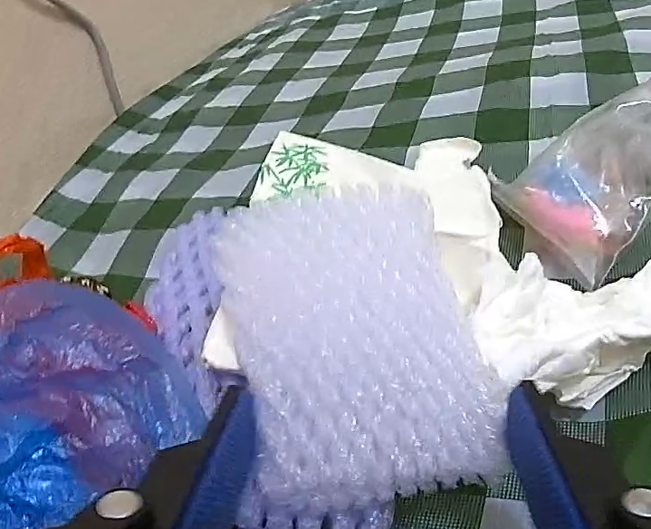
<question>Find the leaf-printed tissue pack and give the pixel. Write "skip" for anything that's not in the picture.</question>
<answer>(300,171)</answer>
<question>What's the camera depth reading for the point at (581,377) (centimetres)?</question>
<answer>Around 14.5 centimetres</answer>
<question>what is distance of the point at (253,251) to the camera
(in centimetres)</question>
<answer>Around 15.6 centimetres</answer>
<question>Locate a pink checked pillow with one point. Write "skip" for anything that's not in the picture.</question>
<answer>skip</answer>
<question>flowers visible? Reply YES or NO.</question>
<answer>NO</answer>
